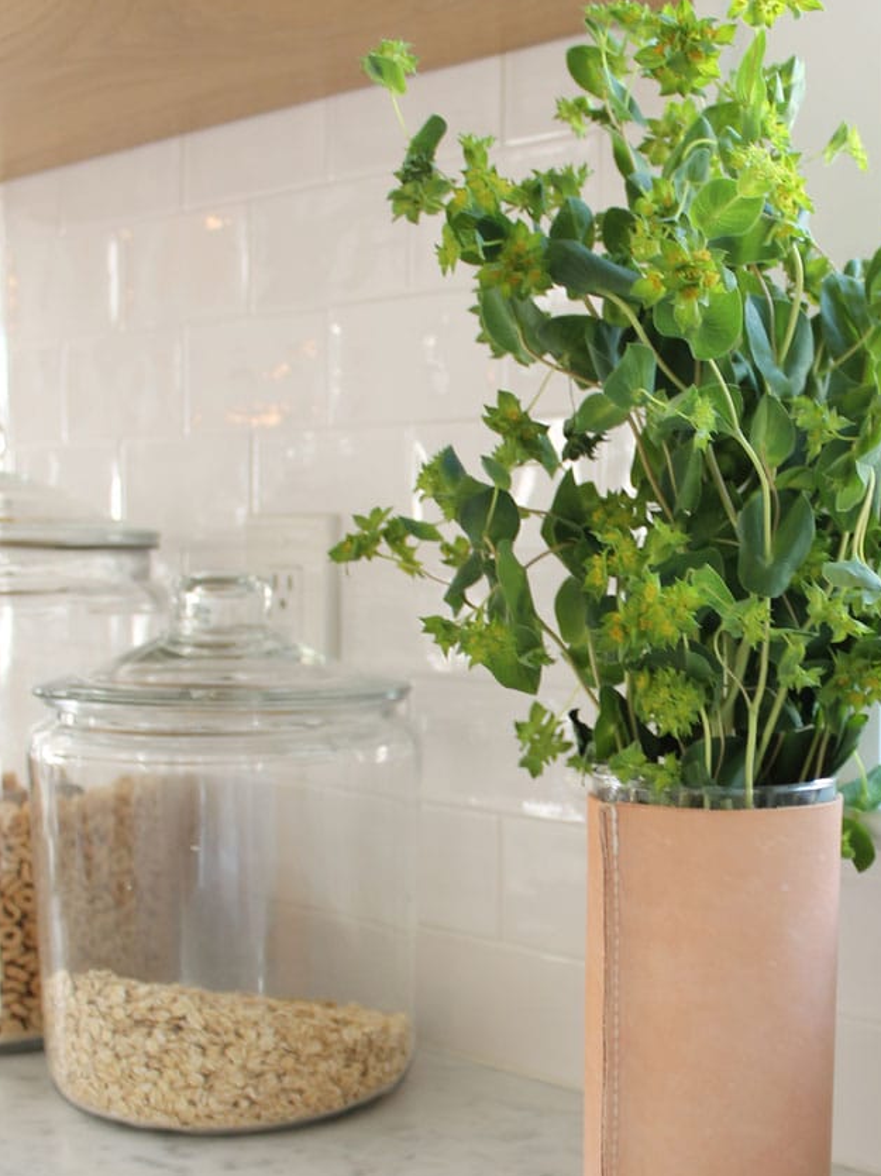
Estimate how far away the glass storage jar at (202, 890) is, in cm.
118.8
